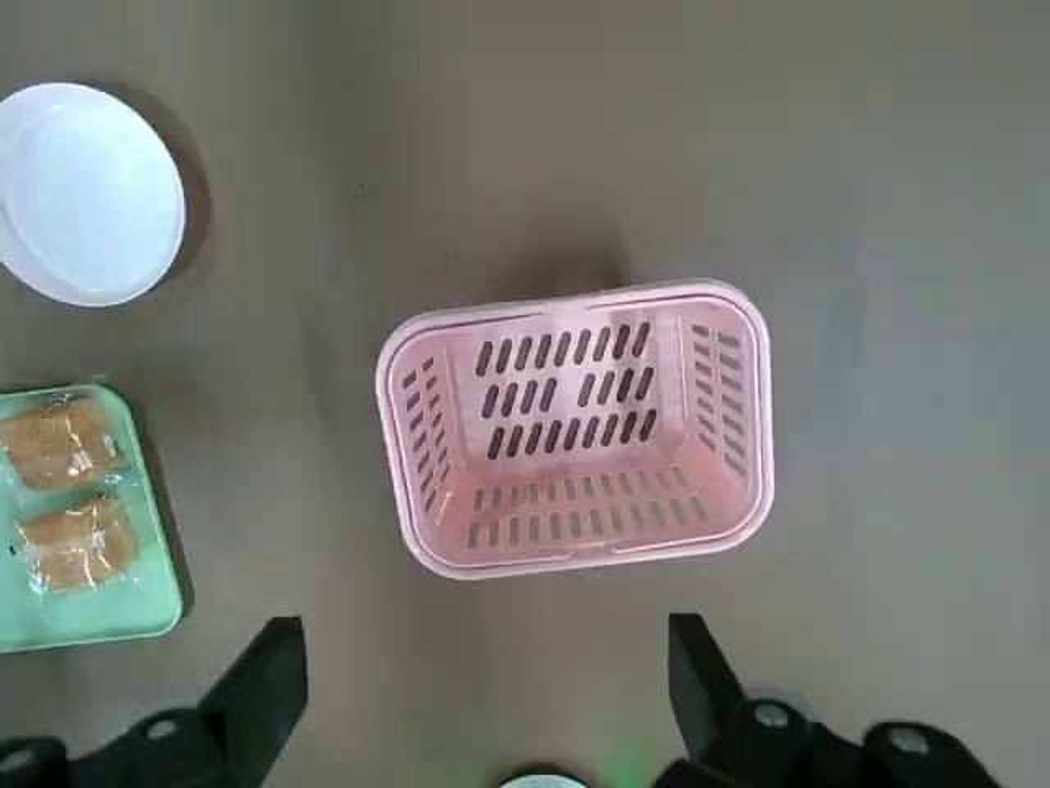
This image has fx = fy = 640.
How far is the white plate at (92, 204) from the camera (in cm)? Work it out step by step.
True size ≈ 18.4 cm
Edge pixels: (92, 89), (92, 306)
Size in the image = 306 − 89 = 217 px
Distance from the camera = focal length × true size ÷ size in the image = 640 × 18.4 ÷ 217 = 54.3 cm
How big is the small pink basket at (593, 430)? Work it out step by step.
True size ≈ 27.6 cm
Edge pixels: (389, 453), (770, 409)
Size in the image = √((770 − 389)² + (453 − 409)²) = 384 px
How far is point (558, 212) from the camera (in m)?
0.563
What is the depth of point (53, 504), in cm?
63.2
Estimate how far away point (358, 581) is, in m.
0.648
